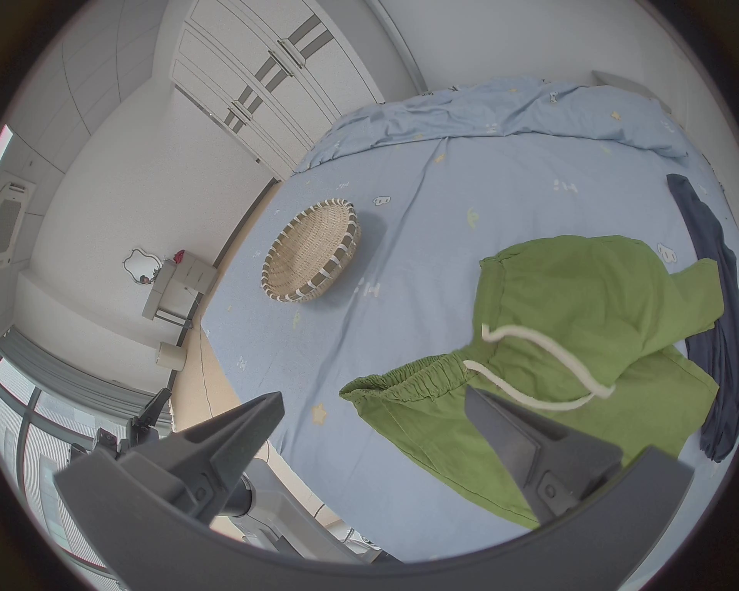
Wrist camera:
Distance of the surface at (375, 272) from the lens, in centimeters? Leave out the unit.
37.1
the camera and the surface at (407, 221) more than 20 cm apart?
yep
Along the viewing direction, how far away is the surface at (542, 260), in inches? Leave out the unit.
8.5
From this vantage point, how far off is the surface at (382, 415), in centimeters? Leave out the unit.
23.6
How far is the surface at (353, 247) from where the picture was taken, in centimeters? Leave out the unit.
36.8
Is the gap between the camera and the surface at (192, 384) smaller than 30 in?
nope
